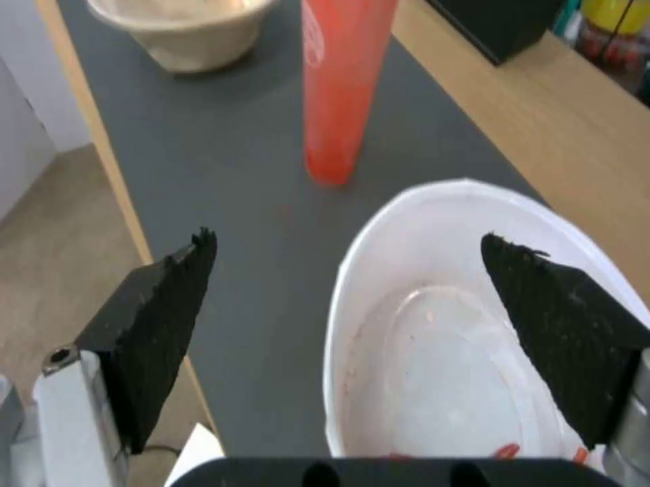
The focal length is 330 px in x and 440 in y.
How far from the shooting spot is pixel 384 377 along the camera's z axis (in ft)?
0.964

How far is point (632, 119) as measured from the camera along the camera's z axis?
502 mm

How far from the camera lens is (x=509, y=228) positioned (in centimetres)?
26.8

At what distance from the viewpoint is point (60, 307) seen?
1.066 metres

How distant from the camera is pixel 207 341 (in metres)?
0.298

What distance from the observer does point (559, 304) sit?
9.1 cm

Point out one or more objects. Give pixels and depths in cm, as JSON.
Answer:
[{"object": "white bowl", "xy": [433, 353], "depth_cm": 30.7}]

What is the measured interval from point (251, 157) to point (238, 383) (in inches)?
7.78

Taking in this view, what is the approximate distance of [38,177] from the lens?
124.5cm

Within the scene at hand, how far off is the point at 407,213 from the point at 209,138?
0.844 feet

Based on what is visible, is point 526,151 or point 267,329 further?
point 526,151

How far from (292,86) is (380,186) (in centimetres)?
16.4

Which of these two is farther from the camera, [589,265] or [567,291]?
[589,265]

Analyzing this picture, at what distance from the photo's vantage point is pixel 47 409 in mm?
63

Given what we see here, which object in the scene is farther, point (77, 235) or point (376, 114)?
point (77, 235)

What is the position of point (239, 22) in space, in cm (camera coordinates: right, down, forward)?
(-9.9, -18.8, 37.1)

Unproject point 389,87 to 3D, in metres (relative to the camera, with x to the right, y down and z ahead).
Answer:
(0.089, -0.166, 0.468)

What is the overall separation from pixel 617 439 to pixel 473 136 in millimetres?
418
